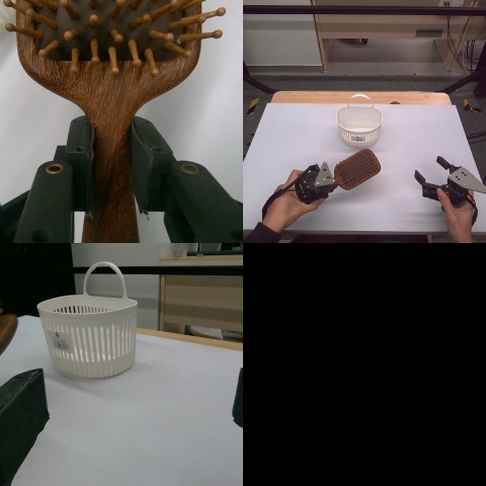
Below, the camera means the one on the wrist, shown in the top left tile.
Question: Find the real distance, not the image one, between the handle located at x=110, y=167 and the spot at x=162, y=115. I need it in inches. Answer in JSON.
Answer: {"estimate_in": 3.8}

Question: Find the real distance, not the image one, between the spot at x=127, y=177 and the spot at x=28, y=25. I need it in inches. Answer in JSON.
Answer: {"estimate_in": 2.7}

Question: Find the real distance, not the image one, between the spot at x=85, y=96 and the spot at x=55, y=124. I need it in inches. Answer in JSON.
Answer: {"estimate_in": 4.0}

